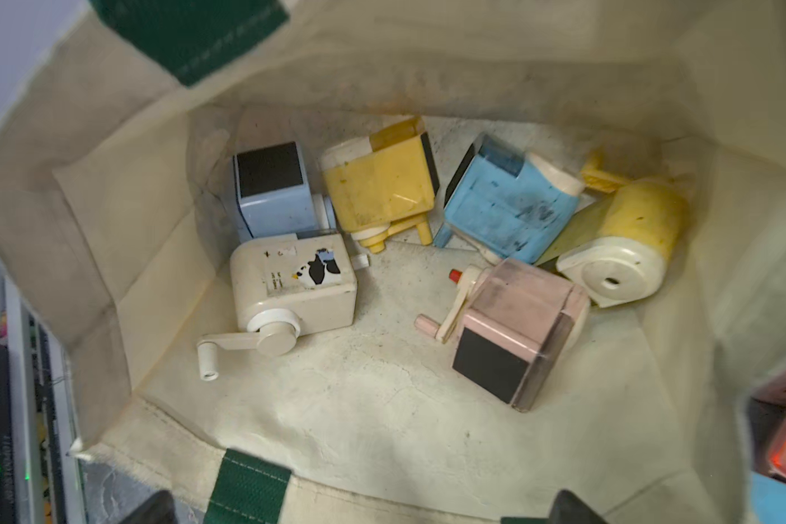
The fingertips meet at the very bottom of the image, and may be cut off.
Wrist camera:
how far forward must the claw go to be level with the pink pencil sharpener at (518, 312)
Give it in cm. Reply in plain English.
13.7 centimetres forward.
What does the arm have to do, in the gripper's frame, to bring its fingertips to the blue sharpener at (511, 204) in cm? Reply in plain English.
Roughly 10.2 centimetres right, 2.9 centimetres up and 19.6 centimetres forward.
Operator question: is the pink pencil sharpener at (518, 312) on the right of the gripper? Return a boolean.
true
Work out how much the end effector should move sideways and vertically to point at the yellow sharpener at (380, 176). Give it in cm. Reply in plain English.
That's 1.4 centimetres right and 4.3 centimetres up.
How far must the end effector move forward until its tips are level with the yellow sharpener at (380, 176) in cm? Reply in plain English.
21.6 centimetres more.
